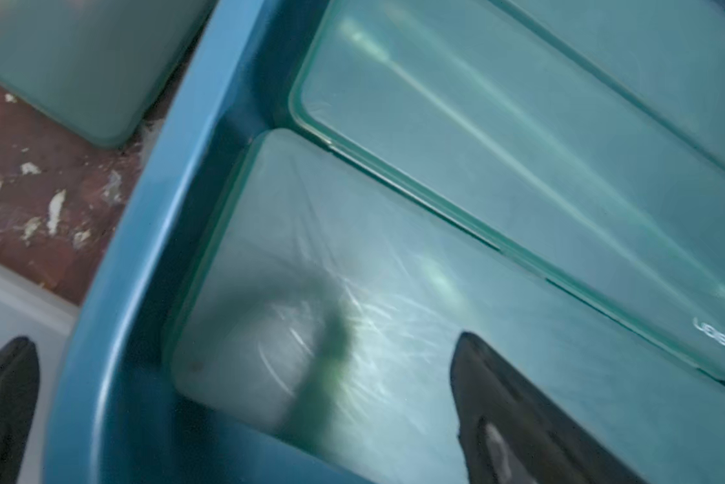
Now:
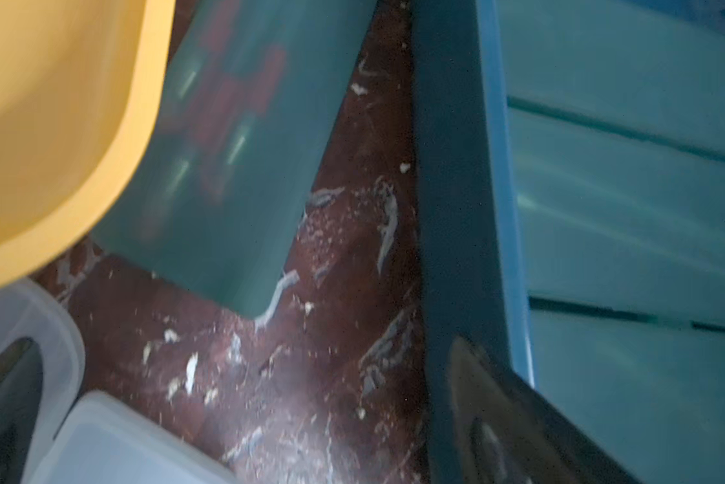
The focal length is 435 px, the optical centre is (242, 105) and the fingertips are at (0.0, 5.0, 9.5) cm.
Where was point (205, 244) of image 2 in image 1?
[59, 42]
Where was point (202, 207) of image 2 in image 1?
[57, 2]
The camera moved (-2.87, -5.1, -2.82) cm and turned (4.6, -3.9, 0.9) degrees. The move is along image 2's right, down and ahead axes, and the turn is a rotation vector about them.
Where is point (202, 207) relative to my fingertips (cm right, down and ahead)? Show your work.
In image 1: (57, 2)
Lens distortion: small
With the camera's turn undone = (57, 2) rotated by (-4.6, 3.9, -0.9) degrees = (92, 43)
Disparity in y = 43 − 207 = -164 px
Pixels from centre = 43 − 105 = -62 px
Depth = (focal length × move down − pixels from centre × move ahead) ÷ disparity = (435 × (-5.1) − (-62) × (-2.82)) ÷ (-164) = (-2218.5 − 174.84) ÷ (-164) = -2393.34 ÷ (-164) = 14.6 cm
Right of the camera ≈ -1.4 cm
Down from the camera ≈ 3.2 cm
From the fingertips = (right, down, depth) − fingertips = (-1.4, 3.2, 14.6) − (0.0, 5.0, 9.5) = (-1.4, -1.8, 5.1) cm
Between the fingers? no
